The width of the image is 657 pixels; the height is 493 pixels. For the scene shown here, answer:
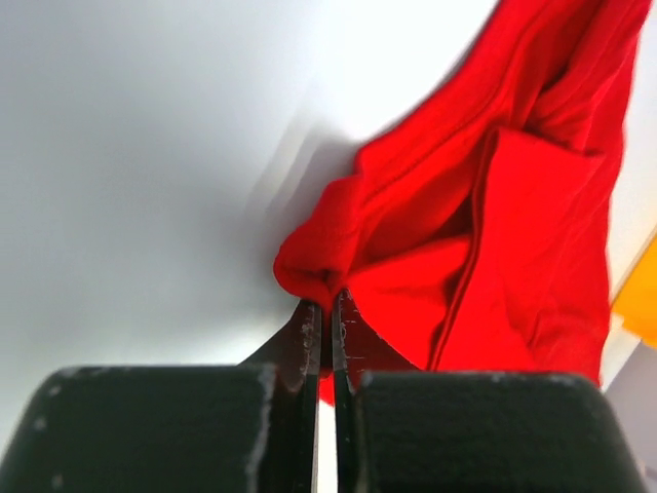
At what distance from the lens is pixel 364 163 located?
140 mm

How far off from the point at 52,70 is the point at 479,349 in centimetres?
22.2

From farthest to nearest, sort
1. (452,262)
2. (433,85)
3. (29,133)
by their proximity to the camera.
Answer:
(452,262) > (433,85) > (29,133)

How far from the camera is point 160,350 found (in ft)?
0.404

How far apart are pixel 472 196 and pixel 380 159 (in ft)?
0.187

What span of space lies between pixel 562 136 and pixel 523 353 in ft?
0.484

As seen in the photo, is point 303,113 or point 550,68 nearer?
point 303,113

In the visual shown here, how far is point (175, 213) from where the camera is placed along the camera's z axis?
10.8 cm

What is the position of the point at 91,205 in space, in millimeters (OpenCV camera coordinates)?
(-58, -9, 95)

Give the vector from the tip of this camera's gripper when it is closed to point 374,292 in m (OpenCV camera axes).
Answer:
(0.019, 0.002, 0.014)

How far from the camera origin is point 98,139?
9.1 centimetres

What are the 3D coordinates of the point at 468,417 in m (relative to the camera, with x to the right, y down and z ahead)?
(0.011, 0.014, 0.032)

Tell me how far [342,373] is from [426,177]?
4.24 inches

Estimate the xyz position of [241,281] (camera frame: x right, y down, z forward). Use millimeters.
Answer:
(-30, 13, 131)

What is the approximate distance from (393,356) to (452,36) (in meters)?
0.117

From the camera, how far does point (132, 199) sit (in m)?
0.100

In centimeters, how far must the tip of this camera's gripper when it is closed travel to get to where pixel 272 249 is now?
2.8

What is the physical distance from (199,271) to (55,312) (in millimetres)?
37

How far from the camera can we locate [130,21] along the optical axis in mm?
86

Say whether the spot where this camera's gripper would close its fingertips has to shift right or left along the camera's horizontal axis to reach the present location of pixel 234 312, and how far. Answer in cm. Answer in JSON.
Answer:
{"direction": "left", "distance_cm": 3.1}

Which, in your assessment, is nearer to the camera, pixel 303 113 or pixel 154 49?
pixel 154 49

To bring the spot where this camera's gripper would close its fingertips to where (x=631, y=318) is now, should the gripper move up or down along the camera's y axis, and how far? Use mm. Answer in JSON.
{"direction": "down", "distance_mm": 71}

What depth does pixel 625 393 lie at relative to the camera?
0.742 metres

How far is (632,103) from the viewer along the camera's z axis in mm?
261

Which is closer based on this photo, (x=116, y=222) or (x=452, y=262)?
(x=116, y=222)

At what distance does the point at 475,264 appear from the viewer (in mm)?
186

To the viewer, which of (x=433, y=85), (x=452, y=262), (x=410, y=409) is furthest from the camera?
(x=452, y=262)
